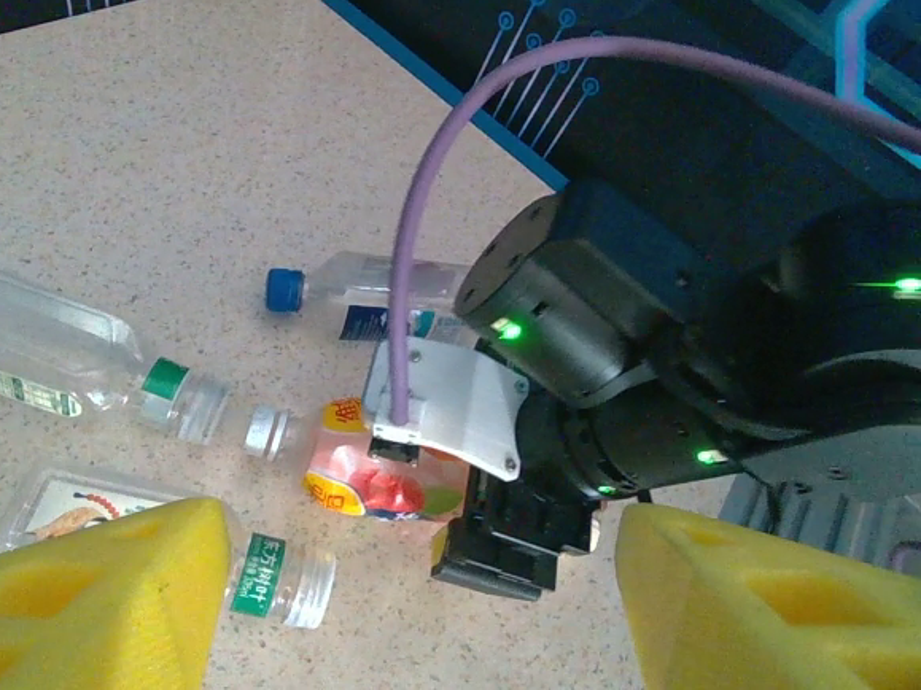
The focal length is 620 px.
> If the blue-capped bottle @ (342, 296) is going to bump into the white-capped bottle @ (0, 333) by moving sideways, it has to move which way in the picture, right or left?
left
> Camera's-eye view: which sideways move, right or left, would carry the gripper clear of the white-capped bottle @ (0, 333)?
right
